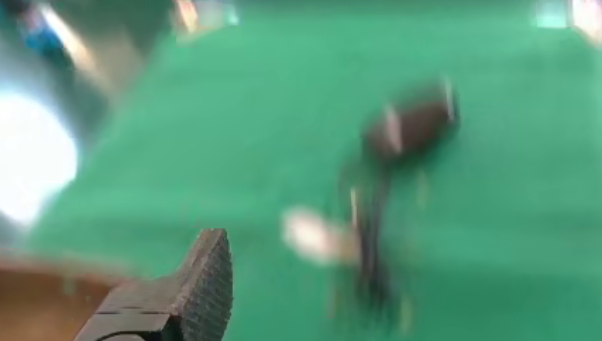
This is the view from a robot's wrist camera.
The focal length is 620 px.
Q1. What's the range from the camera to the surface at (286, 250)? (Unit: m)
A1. 0.580 m

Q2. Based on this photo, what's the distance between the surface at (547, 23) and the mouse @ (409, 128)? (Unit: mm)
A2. 267 mm

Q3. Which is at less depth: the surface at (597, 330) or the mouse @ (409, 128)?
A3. The surface at (597, 330)

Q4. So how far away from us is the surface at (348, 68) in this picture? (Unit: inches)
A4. 29.9 in

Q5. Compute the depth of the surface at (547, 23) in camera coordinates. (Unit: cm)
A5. 74.3 cm

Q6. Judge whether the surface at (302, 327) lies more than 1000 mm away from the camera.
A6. No

